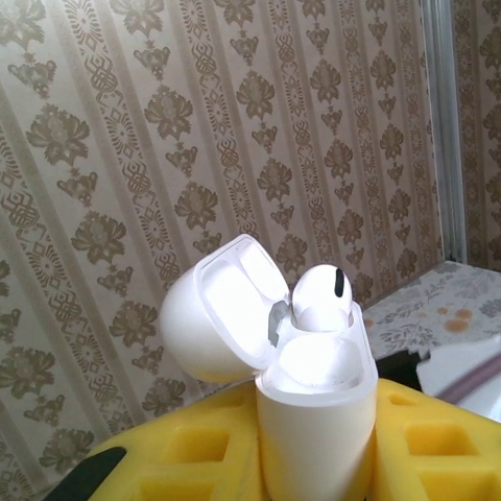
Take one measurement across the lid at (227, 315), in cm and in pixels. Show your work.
Actual size ~ 2.1 cm
Opposite edges: (195, 266), (263, 369)
Size in pixels = sqrt((263 - 195)**2 + (369 - 266)**2) = 123 px
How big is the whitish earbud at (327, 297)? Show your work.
Actual size ~ 1.4 cm
Opposite edges: (292, 297), (351, 297)
Size in pixels = 351 - 292 = 59 px
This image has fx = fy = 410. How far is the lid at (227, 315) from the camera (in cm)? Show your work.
Distance = focal length * actual size / size in pixels = 410 * 2.1 / 123 = 7.0 cm
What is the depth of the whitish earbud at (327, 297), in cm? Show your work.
Distance = focal length * actual size / size in pixels = 410 * 1.4 / 59 = 9.7 cm
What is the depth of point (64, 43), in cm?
48.3
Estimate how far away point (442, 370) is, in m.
0.186
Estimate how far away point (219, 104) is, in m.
0.606
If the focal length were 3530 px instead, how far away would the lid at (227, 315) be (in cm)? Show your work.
Distance = focal length * actual size / size in pixels = 3530 * 2.1 / 123 = 60.3 cm
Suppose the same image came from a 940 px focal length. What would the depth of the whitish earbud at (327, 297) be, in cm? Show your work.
Distance = focal length * actual size / size in pixels = 940 * 1.4 / 59 = 22.3 cm
